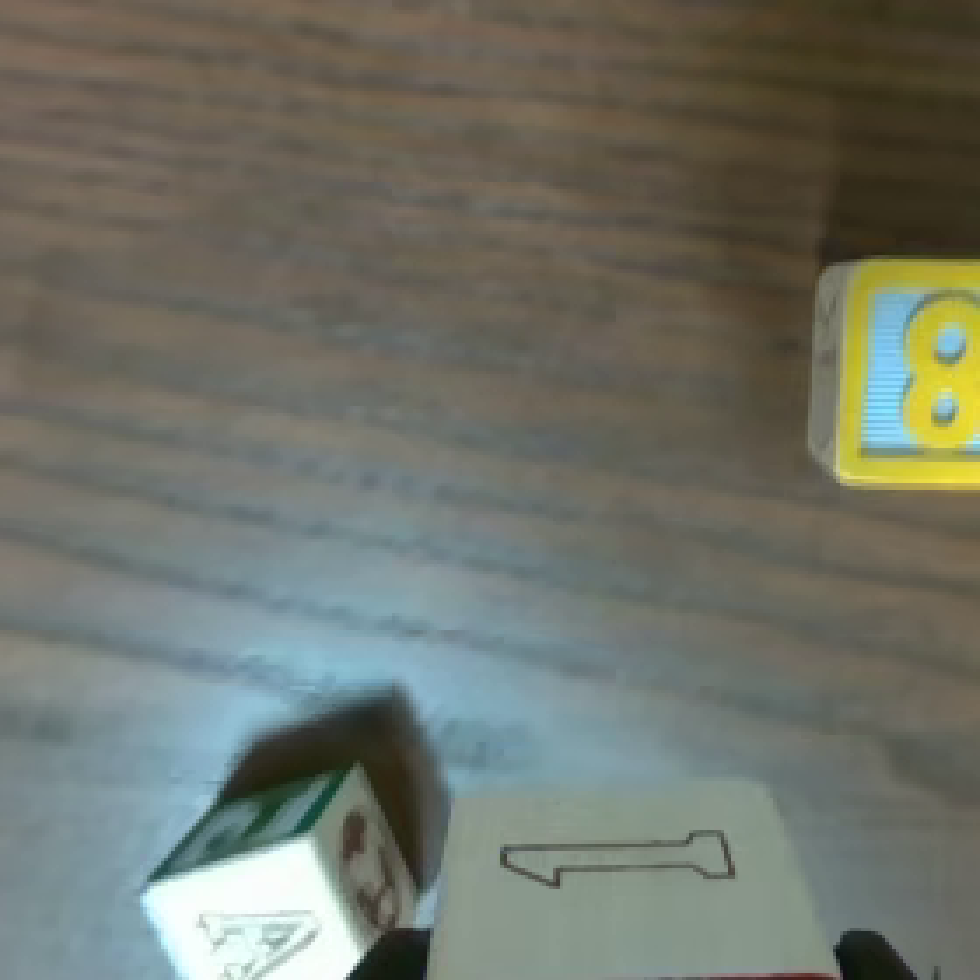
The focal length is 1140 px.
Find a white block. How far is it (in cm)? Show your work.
Position in the image: (278, 890)
Opposite edges: (171, 960), (396, 848)
Span in pixels = √((396 − 171)² + (960 − 848)²) = 251 px
Physical span ≈ 3.9 cm
Distance = focal length × physical span / span in pixels = 1140 × 3.9 / 251 = 17.7 cm
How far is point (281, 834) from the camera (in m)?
0.177
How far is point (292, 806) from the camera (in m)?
0.189
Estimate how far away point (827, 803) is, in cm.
20.2
